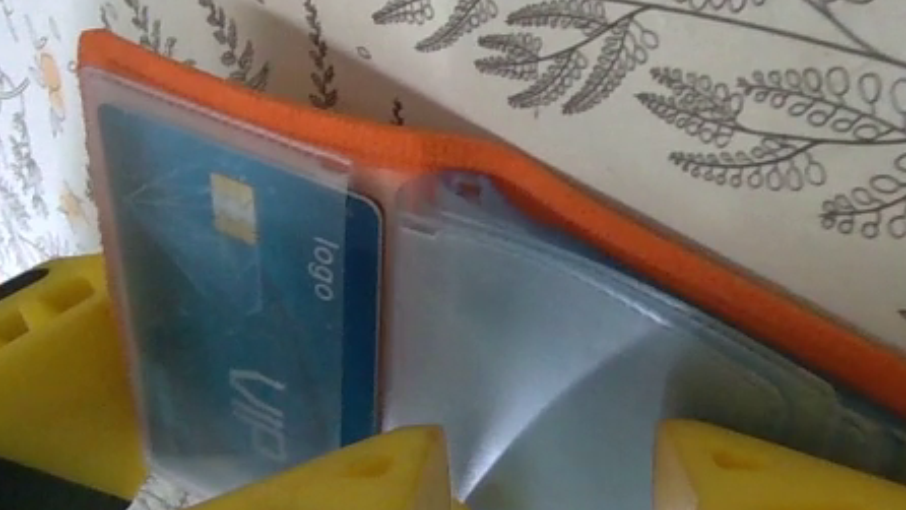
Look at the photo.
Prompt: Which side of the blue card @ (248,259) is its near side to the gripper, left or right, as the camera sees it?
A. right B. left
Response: A. right

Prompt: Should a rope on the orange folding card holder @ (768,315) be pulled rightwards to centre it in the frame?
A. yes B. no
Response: B. no

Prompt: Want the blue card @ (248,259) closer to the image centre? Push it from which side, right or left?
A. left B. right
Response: A. left

